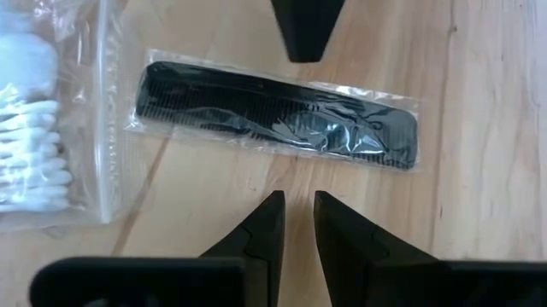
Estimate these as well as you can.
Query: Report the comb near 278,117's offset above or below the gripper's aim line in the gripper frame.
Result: up by 0.028 meters
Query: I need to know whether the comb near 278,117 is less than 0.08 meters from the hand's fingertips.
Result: yes
